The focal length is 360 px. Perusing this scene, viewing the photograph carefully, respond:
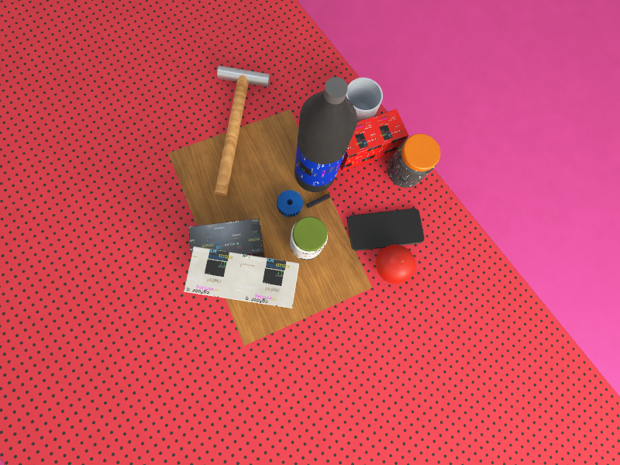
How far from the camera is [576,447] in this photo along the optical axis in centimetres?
71.0

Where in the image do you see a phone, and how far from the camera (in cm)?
(385, 229), 75.8 cm

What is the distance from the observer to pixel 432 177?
2.623 ft

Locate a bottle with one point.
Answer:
(324, 136)

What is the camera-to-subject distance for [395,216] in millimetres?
766

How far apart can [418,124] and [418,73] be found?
25.1 centimetres

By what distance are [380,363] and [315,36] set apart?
0.736m

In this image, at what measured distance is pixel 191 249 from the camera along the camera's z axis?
2.147 ft

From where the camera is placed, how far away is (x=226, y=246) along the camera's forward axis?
660 mm

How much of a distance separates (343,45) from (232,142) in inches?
45.20

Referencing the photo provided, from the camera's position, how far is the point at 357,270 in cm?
74.5

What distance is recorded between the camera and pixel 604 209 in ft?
5.182

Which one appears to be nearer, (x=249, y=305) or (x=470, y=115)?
(x=249, y=305)

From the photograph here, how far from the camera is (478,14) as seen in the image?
1.732m

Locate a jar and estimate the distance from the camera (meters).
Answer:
(308,238), 0.635 meters

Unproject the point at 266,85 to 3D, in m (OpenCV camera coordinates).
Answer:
(-0.094, -0.321, 0.797)

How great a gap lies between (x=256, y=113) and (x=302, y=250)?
34.5 cm

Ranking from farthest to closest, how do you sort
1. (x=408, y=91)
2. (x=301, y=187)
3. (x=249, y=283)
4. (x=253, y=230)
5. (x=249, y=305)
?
(x=408, y=91), (x=301, y=187), (x=249, y=305), (x=253, y=230), (x=249, y=283)

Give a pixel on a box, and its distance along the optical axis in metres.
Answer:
(374,139), 0.720 metres

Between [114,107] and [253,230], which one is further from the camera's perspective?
[114,107]

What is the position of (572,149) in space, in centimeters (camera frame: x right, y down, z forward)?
(117.0, -36.8, 162.6)
